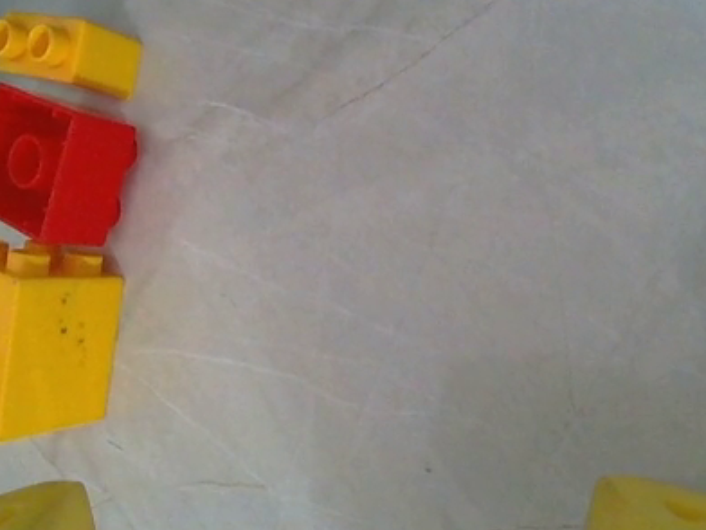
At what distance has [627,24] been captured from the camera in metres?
0.12

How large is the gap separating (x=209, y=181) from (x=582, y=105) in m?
0.09

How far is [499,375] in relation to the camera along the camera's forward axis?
133mm

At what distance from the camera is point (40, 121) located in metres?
0.17

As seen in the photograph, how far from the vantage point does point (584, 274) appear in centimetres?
12.6

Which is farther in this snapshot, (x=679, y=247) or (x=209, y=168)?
(x=209, y=168)

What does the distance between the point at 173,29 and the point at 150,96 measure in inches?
0.69

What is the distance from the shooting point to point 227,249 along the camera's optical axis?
0.16 meters

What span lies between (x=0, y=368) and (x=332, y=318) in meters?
0.07

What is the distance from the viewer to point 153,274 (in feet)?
0.57

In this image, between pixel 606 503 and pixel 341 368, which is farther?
pixel 341 368

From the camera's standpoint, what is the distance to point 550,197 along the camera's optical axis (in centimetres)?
12.9

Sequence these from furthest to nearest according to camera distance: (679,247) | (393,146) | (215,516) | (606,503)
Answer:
1. (215,516)
2. (393,146)
3. (679,247)
4. (606,503)

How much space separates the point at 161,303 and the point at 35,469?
67 millimetres

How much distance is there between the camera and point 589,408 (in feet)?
0.41

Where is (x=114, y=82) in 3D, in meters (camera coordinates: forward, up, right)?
(0.173, 0.046, -0.059)

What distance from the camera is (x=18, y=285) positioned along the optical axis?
0.15m

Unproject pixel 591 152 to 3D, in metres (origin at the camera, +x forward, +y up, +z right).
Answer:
(0.126, 0.020, 0.042)

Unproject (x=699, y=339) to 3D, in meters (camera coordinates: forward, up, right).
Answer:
(0.117, -0.012, 0.057)

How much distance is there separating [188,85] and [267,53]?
0.94 inches

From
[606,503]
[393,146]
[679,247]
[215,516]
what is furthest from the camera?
[215,516]

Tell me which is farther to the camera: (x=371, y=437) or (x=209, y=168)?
(x=209, y=168)

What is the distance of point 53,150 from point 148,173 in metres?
0.02
